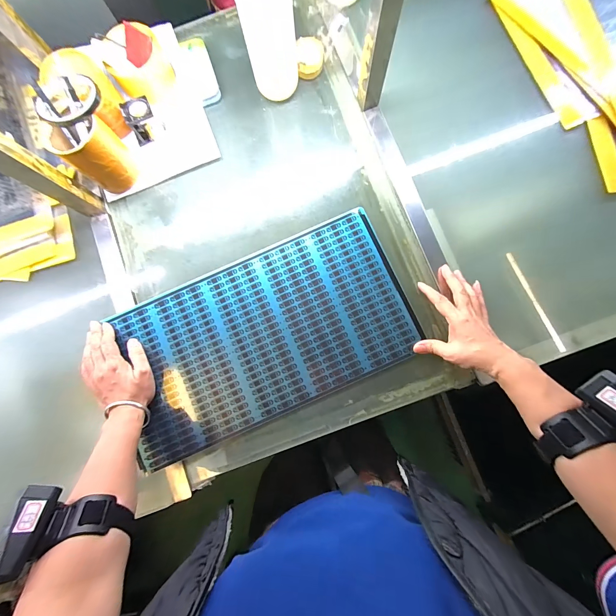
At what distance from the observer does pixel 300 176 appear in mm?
476

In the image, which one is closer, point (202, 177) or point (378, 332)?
point (378, 332)

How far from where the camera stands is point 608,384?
259mm

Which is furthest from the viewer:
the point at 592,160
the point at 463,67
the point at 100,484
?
the point at 463,67

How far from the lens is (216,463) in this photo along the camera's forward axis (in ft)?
1.388

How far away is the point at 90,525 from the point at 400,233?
53.8cm

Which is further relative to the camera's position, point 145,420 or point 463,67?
point 463,67

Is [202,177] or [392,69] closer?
[202,177]

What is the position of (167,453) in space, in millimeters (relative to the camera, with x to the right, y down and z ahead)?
(-221, 229, 426)

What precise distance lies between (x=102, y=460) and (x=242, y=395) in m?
0.186

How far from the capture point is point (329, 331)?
16.90 inches

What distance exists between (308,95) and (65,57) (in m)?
0.363

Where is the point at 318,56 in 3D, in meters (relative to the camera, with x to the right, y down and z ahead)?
(0.018, -0.427, 0.465)

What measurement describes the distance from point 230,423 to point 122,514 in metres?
0.155

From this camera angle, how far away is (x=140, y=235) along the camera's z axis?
0.473 meters

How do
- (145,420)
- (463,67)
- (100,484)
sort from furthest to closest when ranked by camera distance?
(463,67)
(145,420)
(100,484)

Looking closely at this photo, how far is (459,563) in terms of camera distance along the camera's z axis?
0.160 meters

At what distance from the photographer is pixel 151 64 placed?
1.483ft

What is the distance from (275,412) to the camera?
1.387ft

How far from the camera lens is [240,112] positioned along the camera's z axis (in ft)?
1.605

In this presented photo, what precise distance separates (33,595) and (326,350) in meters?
0.373

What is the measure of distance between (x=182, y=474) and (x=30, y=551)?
0.181 m

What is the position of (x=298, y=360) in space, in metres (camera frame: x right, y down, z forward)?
(-0.015, 0.084, 0.427)
